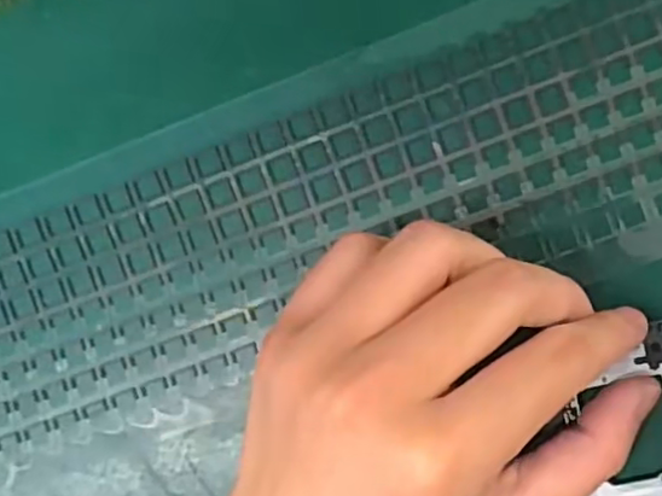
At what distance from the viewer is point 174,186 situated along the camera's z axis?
0.826ft

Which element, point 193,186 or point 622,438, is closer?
point 622,438

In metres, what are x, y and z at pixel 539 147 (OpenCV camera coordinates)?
(0.065, -0.031, 0.222)

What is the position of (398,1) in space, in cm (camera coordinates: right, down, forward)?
(2.2, -7.7, 23.2)

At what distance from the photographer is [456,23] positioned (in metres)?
0.228

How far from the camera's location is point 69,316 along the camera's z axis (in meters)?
0.261

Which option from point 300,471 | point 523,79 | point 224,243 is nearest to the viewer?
point 300,471

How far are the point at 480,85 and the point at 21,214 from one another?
158 mm

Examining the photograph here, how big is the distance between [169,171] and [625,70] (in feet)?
0.488

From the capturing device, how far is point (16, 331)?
0.871 feet

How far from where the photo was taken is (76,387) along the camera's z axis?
0.852ft

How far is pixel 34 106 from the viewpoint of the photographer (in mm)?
262

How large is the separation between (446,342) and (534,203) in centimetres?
7.2

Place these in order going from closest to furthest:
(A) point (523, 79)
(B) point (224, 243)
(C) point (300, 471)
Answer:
(C) point (300, 471) → (A) point (523, 79) → (B) point (224, 243)

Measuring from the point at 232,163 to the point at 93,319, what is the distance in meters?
0.070

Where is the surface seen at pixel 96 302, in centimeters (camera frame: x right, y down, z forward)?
(-7.5, 1.8, 25.9)

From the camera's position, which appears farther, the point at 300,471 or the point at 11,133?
the point at 11,133

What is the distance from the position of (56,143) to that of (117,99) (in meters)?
0.026

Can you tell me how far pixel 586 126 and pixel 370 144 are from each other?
2.68 inches

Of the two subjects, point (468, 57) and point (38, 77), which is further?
point (38, 77)

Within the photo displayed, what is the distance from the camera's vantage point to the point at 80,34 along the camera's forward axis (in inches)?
10.16

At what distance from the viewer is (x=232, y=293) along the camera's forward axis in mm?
247

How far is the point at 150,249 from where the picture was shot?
0.254 m
